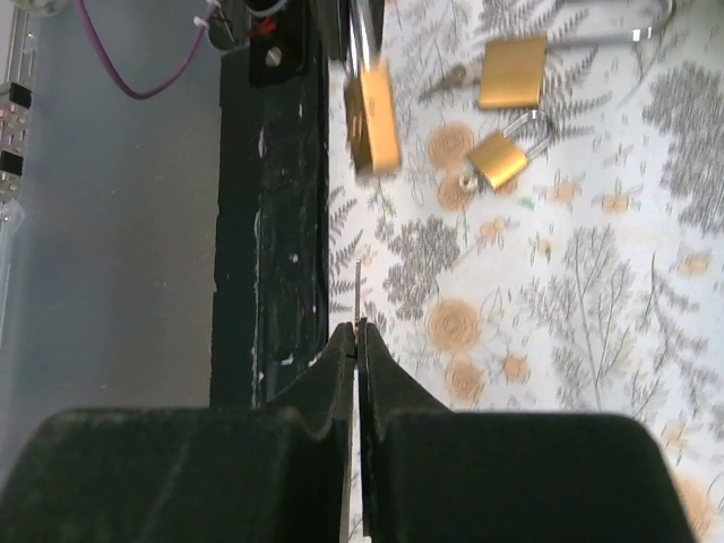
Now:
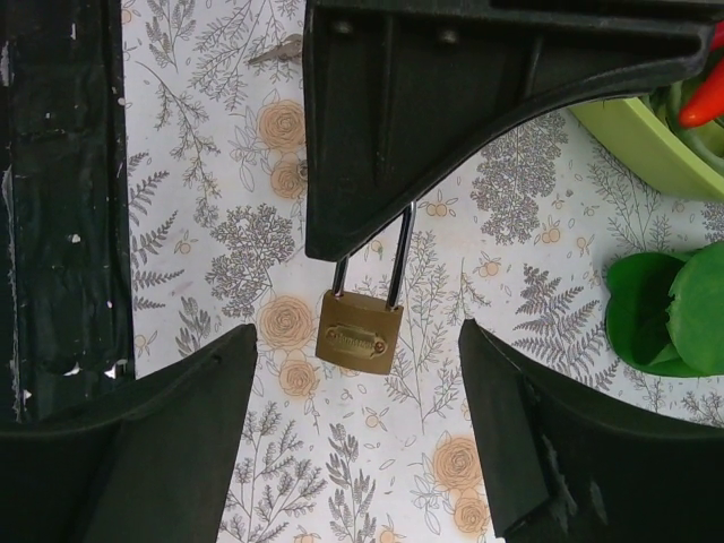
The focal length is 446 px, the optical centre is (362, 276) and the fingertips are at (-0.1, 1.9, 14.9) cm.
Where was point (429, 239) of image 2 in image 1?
[607, 233]
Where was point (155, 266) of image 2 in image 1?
[345, 276]
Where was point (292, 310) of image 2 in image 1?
[457, 313]
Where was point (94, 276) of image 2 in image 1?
[305, 287]
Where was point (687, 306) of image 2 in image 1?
out of view
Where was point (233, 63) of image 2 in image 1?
[407, 103]
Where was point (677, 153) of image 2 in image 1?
out of view
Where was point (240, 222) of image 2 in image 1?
[411, 234]
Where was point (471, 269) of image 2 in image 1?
[666, 266]
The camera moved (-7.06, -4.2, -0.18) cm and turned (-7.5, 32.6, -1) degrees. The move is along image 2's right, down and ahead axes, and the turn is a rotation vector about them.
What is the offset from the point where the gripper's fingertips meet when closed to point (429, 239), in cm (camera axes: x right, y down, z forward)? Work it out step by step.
In image 1: (607, 233)
Lens distortion: small
Without the rotation = (607, 233) rotated by (7.5, -32.6, 1) degrees = (335, 182)
Parallax in x = 335 − 429 = -94 px
Pixels from centre = 335 − 362 = -27 px
Depth = (focal length × move right − pixels from centre × move ahead) ÷ parallax = (446 × (-7.06) − (-27) × (-0.18)) ÷ (-94) = (-3148.76 − 4.86) ÷ (-94) = -3153.62 ÷ (-94) = 33.5 cm
Right of the camera = (x − centre x) × depth ÷ focal length = (429 − 362) × 33.5 ÷ 446 = 5.0 cm
Down from the camera = (y − centre y) × depth ÷ focal length = (239 − 276) × 33.5 ÷ 446 = -2.8 cm
From the fingertips = (right, down, depth) − fingertips = (5.0, -2.8, 33.5) − (-0.1, 1.9, 14.9) = (5.1, -4.7, 18.6) cm
Between the fingers? no
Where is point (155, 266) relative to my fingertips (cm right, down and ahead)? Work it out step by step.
In image 1: (345, 276)
Lens distortion: small
Without the rotation = (345, 276) rotated by (7.5, -32.6, 1) degrees = (51, 206)
Parallax in x = 51 − 155 = -104 px
Pixels from centre = 51 − 362 = -311 px
Depth = (focal length × move right − pixels from centre × move ahead) ÷ parallax = (446 × (-7.06) − (-311) × (-0.18)) ÷ (-104) = (-3148.76 − 55.98) ÷ (-104) = -3204.74 ÷ (-104) = 30.8 cm
Right of the camera = (x − centre x) × depth ÷ focal length = (155 − 362) × 30.8 ÷ 446 = -14.3 cm
Down from the camera = (y − centre y) × depth ÷ focal length = (266 − 276) × 30.8 ÷ 446 = -0.7 cm
From the fingertips = (right, down, depth) − fingertips = (-14.3, -0.7, 30.8) − (-0.1, 1.9, 14.9) = (-14.2, -2.6, 15.9) cm
Between the fingers? no
